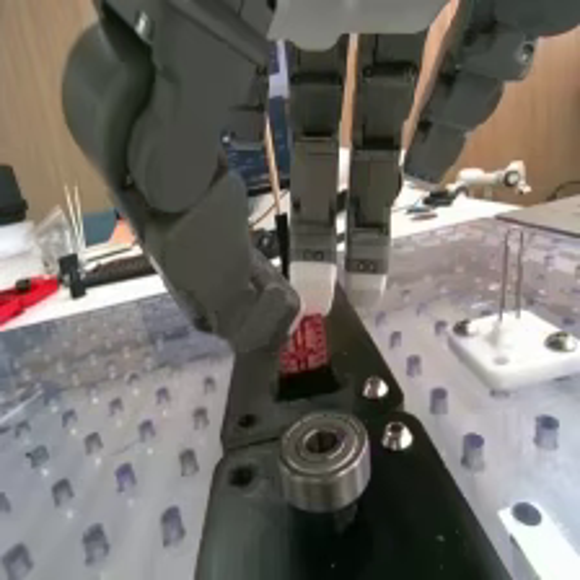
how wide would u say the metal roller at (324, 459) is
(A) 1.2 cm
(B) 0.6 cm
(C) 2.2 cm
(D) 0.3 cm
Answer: C
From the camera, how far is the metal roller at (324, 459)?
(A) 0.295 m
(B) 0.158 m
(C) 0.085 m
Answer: C
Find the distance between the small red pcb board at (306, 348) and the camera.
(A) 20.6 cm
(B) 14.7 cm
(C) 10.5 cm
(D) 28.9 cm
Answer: B
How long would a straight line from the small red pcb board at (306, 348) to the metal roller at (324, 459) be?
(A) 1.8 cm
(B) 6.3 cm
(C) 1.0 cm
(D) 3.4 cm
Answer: B
